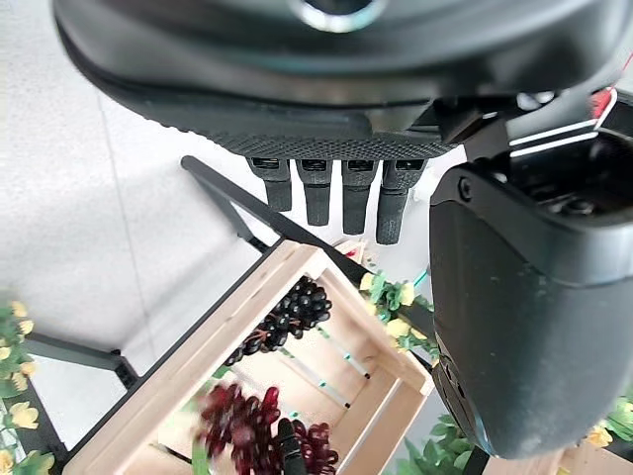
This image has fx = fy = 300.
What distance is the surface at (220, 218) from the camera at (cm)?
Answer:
about 75.7 centimetres
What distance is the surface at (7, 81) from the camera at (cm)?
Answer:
about 37.6 centimetres
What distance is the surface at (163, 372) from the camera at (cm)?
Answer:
about 38.3 centimetres
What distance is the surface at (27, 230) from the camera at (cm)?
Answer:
about 47.0 centimetres
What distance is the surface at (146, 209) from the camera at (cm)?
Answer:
about 60.5 centimetres
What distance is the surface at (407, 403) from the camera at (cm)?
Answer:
about 57.0 centimetres
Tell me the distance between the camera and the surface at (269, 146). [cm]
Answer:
about 8.4 centimetres
